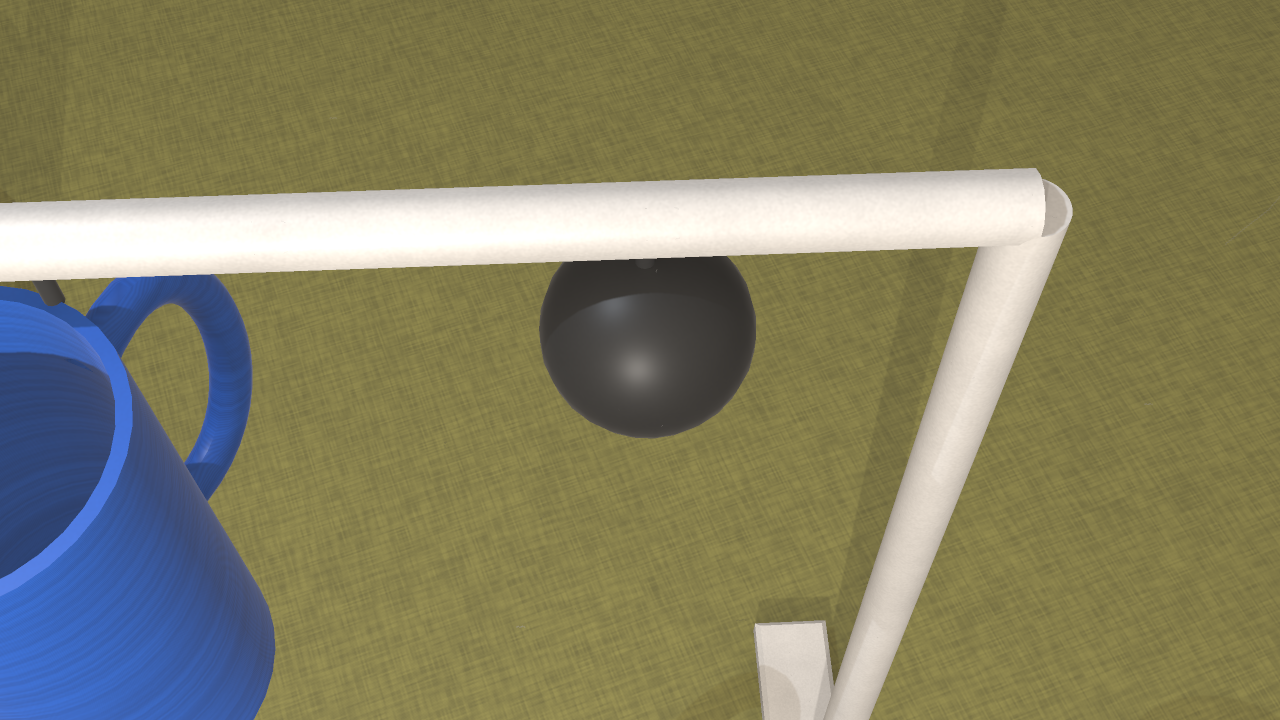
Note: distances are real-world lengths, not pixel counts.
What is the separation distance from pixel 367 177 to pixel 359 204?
525mm

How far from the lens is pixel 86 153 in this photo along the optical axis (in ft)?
2.541

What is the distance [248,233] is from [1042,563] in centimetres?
47.9

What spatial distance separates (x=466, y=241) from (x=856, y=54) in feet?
1.975

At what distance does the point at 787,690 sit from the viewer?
604mm

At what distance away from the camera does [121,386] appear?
0.263 m

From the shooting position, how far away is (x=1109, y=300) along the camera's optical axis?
0.728 metres

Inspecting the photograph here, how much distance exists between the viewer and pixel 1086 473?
26.54 inches

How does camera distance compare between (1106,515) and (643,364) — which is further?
(1106,515)

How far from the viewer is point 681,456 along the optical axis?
2.222ft

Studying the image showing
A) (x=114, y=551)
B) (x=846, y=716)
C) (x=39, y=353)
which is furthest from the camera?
(x=846, y=716)

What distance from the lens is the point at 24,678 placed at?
269 millimetres

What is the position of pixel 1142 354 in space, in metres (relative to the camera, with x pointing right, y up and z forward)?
(0.243, 0.003, 0.710)

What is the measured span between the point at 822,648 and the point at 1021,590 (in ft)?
0.317

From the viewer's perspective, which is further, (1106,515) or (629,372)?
(1106,515)

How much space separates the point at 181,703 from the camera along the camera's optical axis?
31.2 cm

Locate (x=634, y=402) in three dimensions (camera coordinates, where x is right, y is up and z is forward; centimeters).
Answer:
(-0.1, -0.8, 27.5)

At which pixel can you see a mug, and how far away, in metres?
(144, 533), 0.268 metres
